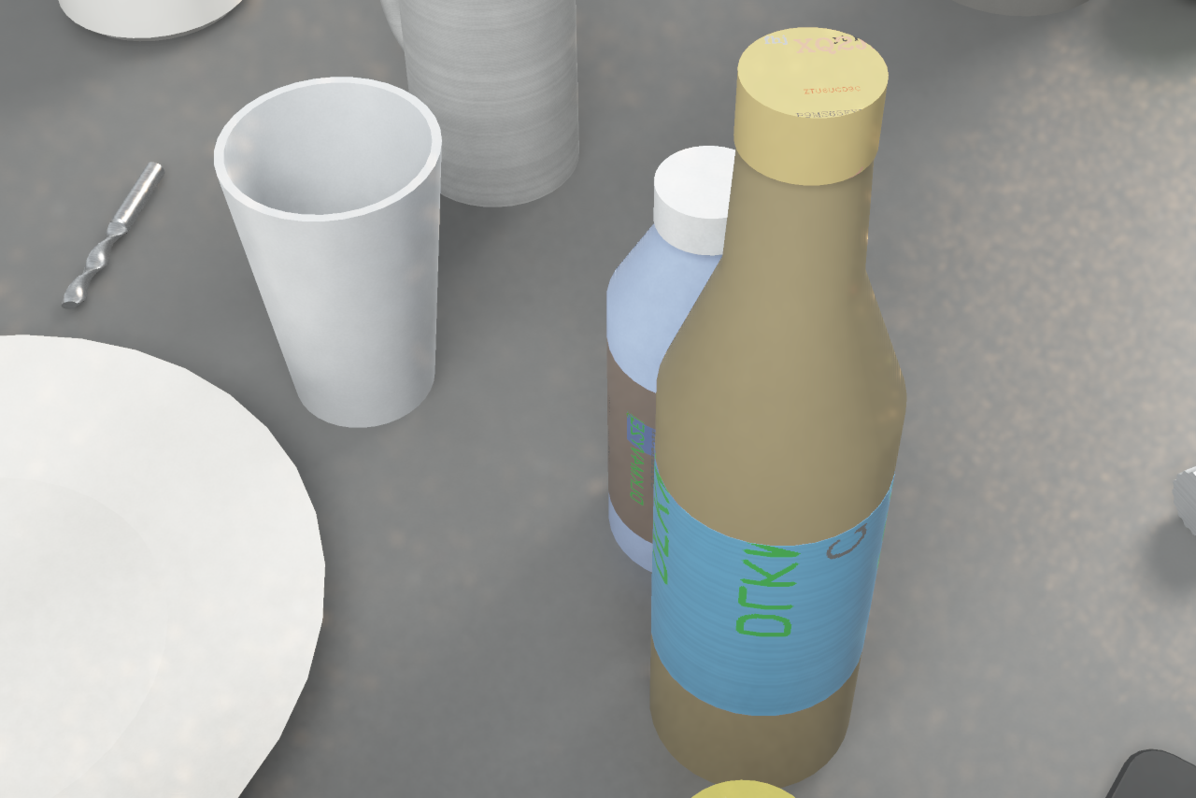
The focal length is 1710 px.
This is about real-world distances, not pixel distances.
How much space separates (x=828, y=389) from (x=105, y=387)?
29.6 cm

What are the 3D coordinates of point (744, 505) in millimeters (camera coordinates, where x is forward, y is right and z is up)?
(398, 34, -25)

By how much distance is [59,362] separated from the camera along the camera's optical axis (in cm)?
58.5

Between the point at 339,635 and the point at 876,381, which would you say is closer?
the point at 876,381

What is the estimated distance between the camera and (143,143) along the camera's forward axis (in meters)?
0.693

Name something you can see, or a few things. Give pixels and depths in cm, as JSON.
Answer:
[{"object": "cup", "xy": [348, 263], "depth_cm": 52.0}]

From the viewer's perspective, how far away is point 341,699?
0.513m

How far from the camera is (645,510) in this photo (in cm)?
52.3

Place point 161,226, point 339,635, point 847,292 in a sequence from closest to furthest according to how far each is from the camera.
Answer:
point 847,292 → point 339,635 → point 161,226

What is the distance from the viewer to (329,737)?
504mm

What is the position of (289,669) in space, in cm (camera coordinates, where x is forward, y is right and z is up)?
(49.8, -9.0, -7.9)

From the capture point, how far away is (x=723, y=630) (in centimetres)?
43.6

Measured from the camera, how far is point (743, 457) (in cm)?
38.8

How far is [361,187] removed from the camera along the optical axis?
576 mm

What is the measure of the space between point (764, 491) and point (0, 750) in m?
0.251

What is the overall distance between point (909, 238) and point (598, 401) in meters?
0.145

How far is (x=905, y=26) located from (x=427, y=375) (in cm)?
29.0

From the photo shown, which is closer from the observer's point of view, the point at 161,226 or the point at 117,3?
the point at 161,226
